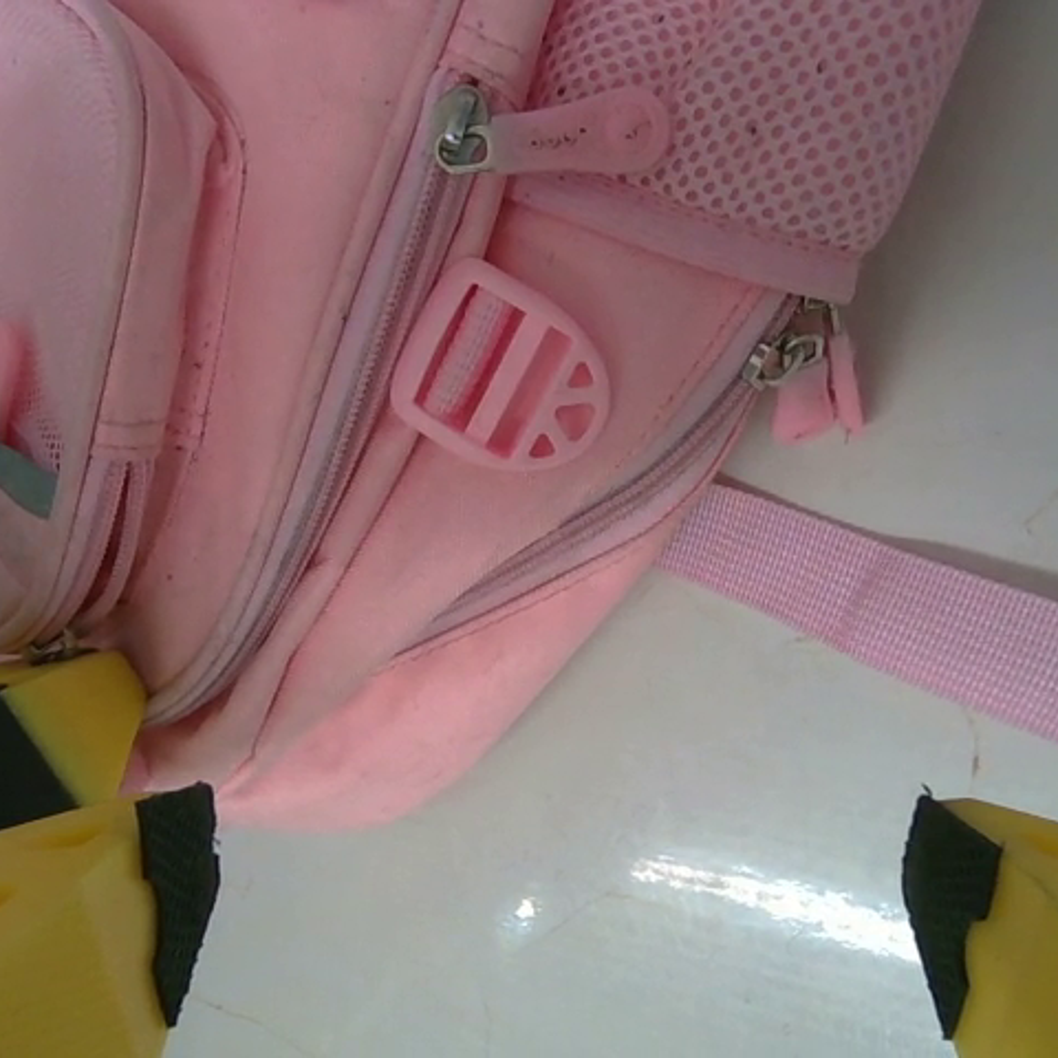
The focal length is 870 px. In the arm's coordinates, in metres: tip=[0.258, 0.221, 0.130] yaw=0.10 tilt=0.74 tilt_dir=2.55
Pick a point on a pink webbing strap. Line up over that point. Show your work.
Pink webbing strap: at (951, 640)
Spot straight below the gripper: (864, 673)
Gap right in the image ≈ 0.017 m
Gap up in the image ≈ 0.008 m
Image right, in the arm's axes = (cos(yaw), sin(yaw)) = (cos(0.10), sin(0.10)) = (0.995, 0.100)
Image up, in the arm's axes = (-sin(yaw), cos(yaw)) = (-0.100, 0.995)
Move = gap right × image right + gap up × image up = 0.017 × (0.995, 0.100) + 0.008 × (-0.100, 0.995) = (0.016, 0.010) m
New position = tip + move = (0.258, 0.221) + (0.016, 0.010) = (0.274, 0.231) m
Length of the move = √(0.016² + 0.010²) = 0.019 m
Lined up before moving (within 0.02 m)? 0.019 < 0.02, so yes
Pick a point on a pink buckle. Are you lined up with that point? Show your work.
Pink buckle: at (503, 395)
Spot straight below the gripper: (864, 673)
Gap right in the image ≈ -0.048 m
Gap up in the image ≈ 0.056 m
Image right, in the arm's axes = (cos(yaw), sin(yaw)) = (cos(0.10), sin(0.10)) = (0.995, 0.100)
Image up, in the arm's axes = (-sin(yaw), cos(yaw)) = (-0.100, 0.995)
Move = gap right × image right + gap up × image up = -0.048 × (0.995, 0.100) + 0.056 × (-0.100, 0.995) = (-0.053, 0.051) m
New position = tip + move = (0.258, 0.221) + (-0.053, 0.051) = (0.205, 0.272) m
Length of the move = √((-0.053)² + 0.051²) = 0.074 m
Lined up (within 0.02 m)? 0.074 ≥ 0.02, so no
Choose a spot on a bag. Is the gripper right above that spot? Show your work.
Bag: at (402, 554)
Spot straight below the gripper: (864, 673)
Gap right in the image ≈ -0.076 m
Gap up in the image ≈ 0.026 m
Image right, in the arm's axes = (cos(yaw), sin(yaw)) = (cos(0.10), sin(0.10)) = (0.995, 0.100)
Image up, in the arm's axes = (-sin(yaw), cos(yaw)) = (-0.100, 0.995)
Move = gap right × image right + gap up × image up = -0.076 × (0.995, 0.100) + 0.026 × (-0.100, 0.995) = (-0.078, 0.018) m
New position = tip + move = (0.258, 0.221) + (-0.078, 0.018) = (0.180, 0.239) m
Length of the move = √((-0.078)² + 0.018²) = 0.080 m
Lined up (within 0.02 m)? 0.080 ≥ 0.02, so no
